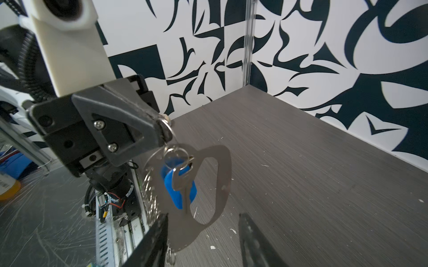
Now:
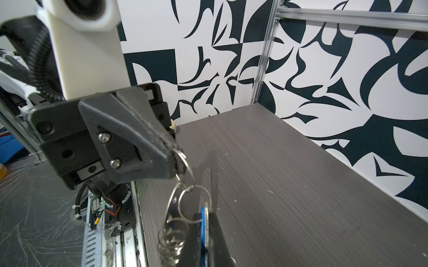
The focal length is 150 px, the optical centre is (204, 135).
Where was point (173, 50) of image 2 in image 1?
[155, 45]
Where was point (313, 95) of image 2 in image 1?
[301, 65]
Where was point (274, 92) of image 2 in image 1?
[263, 71]
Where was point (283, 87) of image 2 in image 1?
[271, 64]
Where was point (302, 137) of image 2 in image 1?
[295, 110]
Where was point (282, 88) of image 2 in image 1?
[270, 65]
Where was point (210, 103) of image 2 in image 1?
[202, 92]
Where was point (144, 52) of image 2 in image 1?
[127, 53]
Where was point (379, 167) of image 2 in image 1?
[373, 126]
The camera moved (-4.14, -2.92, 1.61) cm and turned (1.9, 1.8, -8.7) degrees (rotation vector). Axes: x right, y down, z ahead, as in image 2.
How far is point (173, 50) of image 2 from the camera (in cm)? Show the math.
Same point in image 1: (155, 45)
Lens distortion: small, but non-square pixels can throw off triangulation
Depth by eye ~ 58.6 cm
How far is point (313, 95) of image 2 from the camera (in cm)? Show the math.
Same point in image 1: (301, 65)
Lens distortion: small, but non-square pixels can throw off triangulation
Depth by eye ~ 62.9 cm
